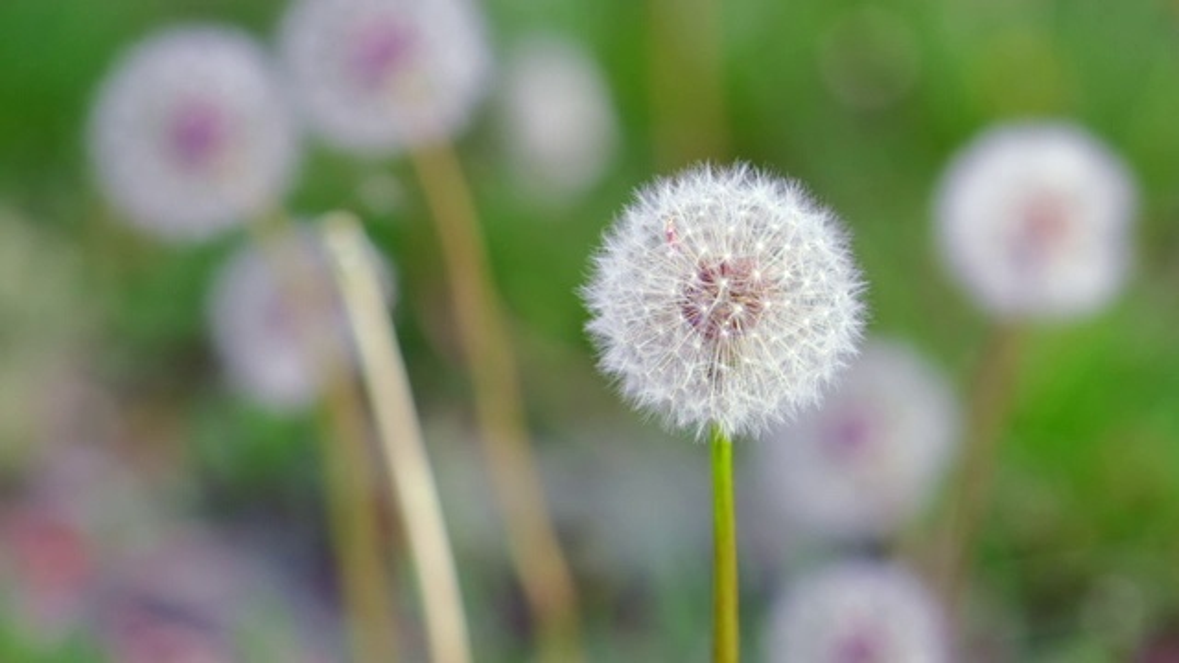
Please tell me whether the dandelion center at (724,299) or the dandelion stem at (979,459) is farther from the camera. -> dandelion stem
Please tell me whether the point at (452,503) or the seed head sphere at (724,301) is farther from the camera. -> point at (452,503)
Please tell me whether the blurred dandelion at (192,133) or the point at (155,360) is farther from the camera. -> point at (155,360)
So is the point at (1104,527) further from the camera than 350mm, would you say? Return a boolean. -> true
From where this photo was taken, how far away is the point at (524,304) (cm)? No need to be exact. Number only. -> 69
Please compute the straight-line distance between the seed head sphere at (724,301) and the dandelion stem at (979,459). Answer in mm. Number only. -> 181
